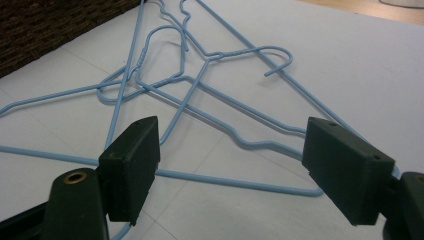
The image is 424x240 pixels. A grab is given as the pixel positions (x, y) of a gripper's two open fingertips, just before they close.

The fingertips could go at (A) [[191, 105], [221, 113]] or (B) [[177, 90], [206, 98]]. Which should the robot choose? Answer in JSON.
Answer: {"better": "B", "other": "misses"}

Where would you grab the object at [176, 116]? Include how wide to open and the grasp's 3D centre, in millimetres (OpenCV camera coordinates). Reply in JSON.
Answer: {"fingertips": [[175, 99], [199, 105]], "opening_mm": 28, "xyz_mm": [-26, -18, 232]}

